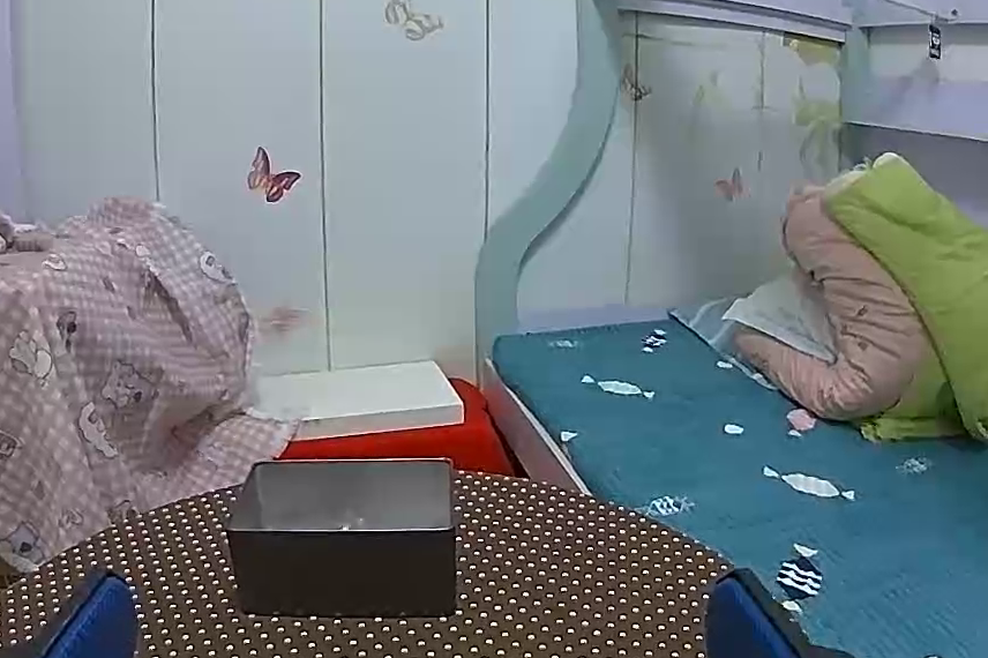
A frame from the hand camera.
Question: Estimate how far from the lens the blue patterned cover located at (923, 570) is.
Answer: Maybe 81.8 centimeters.

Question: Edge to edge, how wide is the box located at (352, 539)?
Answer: Just about 14.0 centimeters.

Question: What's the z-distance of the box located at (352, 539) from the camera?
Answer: Somewhere near 42.1 centimeters.

